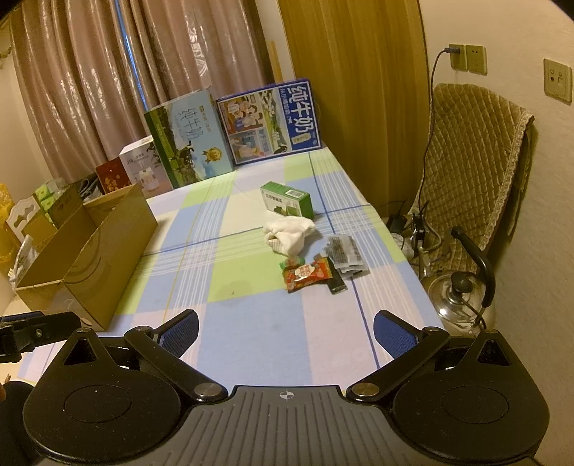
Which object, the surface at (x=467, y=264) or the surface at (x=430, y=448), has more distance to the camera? the surface at (x=467, y=264)
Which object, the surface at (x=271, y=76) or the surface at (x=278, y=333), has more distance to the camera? the surface at (x=271, y=76)
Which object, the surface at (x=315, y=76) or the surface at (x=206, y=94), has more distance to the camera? the surface at (x=315, y=76)
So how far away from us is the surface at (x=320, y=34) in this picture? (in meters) 0.651 m
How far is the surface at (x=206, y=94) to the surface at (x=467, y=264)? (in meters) 0.940 m
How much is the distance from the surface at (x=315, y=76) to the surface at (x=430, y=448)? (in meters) 0.927 m
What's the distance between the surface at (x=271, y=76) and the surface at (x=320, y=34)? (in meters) 0.879 m
